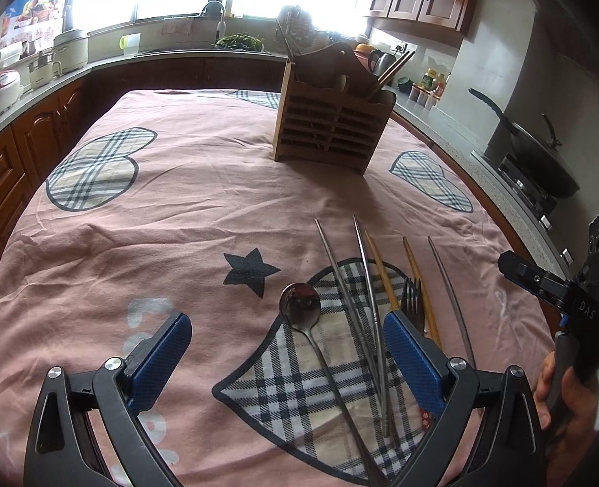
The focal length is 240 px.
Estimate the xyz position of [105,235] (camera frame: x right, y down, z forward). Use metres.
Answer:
(-0.174, -0.007, 0.167)

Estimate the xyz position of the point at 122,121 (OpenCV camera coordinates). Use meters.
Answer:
(-0.333, -0.236, 0.328)

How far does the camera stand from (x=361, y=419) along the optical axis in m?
0.134

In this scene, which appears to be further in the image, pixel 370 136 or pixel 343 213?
pixel 370 136

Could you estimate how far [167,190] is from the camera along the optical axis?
0.232m

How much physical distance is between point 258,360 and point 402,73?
1832 millimetres

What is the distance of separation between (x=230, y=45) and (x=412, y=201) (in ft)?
4.858

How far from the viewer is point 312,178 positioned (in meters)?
0.308

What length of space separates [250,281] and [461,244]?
0.951 ft

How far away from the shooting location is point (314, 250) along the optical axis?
0.740 ft

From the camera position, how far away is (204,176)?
0.260 m

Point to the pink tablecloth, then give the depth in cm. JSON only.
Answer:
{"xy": [171, 238], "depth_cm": 18.9}

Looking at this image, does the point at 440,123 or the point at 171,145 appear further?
the point at 440,123

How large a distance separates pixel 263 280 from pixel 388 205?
21.0 cm

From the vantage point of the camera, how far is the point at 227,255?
19.6cm

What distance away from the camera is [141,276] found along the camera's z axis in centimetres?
16.1

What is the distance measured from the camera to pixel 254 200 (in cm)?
25.3
